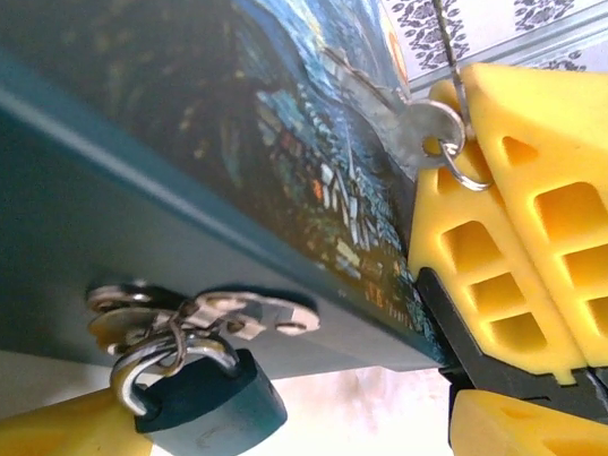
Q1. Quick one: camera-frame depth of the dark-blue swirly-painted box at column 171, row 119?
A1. approx. 3.6 centimetres

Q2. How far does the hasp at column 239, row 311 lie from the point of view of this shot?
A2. approx. 5.8 centimetres

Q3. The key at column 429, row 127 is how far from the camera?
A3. approx. 8.3 centimetres

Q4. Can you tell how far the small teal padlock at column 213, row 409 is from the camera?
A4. approx. 7.0 centimetres

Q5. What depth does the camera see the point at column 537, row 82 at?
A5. approx. 8.3 centimetres

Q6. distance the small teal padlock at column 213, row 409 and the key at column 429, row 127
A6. approx. 6.2 centimetres

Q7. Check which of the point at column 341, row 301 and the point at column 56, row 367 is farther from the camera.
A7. the point at column 56, row 367

